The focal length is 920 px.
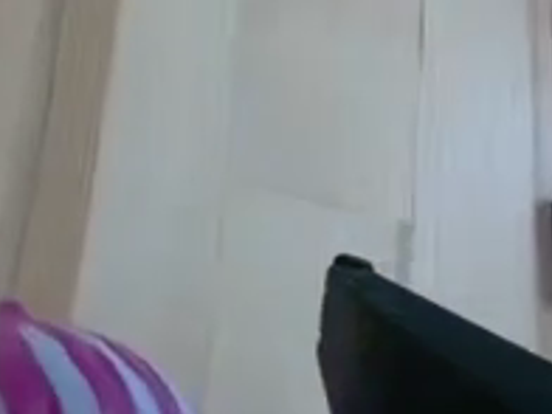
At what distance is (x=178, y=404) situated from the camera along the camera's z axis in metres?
0.132

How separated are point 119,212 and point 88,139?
0.050 ft

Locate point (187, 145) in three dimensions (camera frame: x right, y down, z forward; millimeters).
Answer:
(-18, -12, 182)

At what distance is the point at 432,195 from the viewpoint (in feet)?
0.692

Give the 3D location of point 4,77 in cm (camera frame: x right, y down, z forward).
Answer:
(-5.1, -2.4, 16.5)

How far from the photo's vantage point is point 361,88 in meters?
0.208

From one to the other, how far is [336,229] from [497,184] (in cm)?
4.6

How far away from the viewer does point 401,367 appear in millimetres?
89

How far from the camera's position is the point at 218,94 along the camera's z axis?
7.42 inches

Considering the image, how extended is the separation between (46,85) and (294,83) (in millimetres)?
56

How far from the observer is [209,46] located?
190 millimetres

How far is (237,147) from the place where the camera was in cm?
18.8

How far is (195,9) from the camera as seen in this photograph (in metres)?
0.191

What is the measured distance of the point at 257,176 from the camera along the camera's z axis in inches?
7.43

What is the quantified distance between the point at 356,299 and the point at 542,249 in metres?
0.134

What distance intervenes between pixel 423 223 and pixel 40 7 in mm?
94

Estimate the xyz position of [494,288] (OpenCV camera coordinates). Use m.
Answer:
(0.045, 0.017, 0.213)
